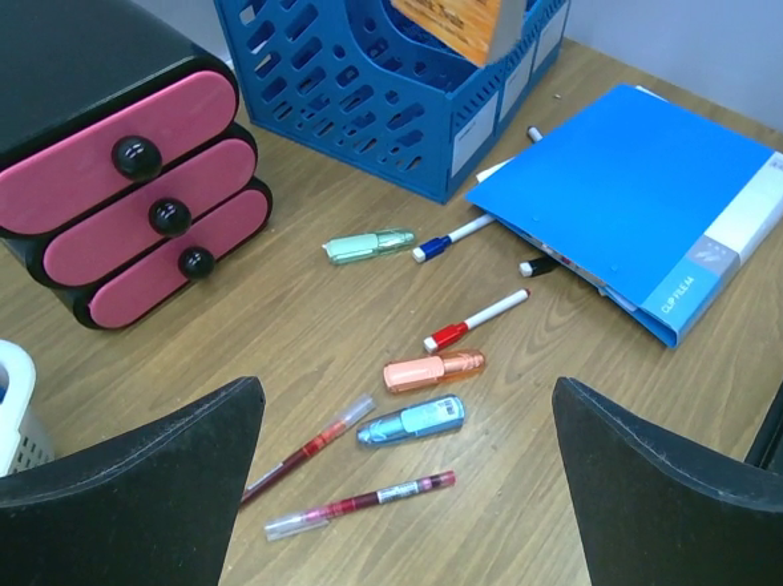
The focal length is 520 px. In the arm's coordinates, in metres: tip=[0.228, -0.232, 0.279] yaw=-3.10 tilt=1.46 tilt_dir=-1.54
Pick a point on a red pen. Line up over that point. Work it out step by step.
Red pen: pixel (364, 404)
Going straight down, the gripper lands at: (410, 557)
Offset right in the image ≈ -0.038 m
Offset up in the image ≈ 0.113 m
Image right, in the arm's axes = (cos(yaw), sin(yaw)) = (cos(-3.10), sin(-3.10)) = (-0.999, -0.042)
Image up, in the arm's axes = (-sin(yaw), cos(yaw)) = (0.042, -0.999)
Move = offset right × image right + offset up × image up = -0.038 × (-0.999, -0.042) + 0.113 × (0.042, -0.999) = (0.043, -0.111) m
New position = tip + move = (0.228, -0.232) + (0.043, -0.111) = (0.271, -0.343) m
Length of the move = √(0.043² + (-0.111)²) = 0.119 m
Lined up before moving (within 0.02 m)? 0.119 ≥ 0.02, so no
